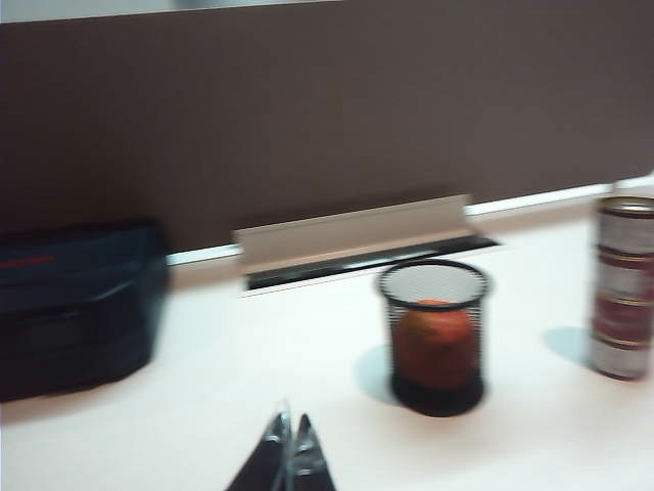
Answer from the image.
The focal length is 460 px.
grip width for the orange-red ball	6.1cm
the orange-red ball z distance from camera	35.0cm
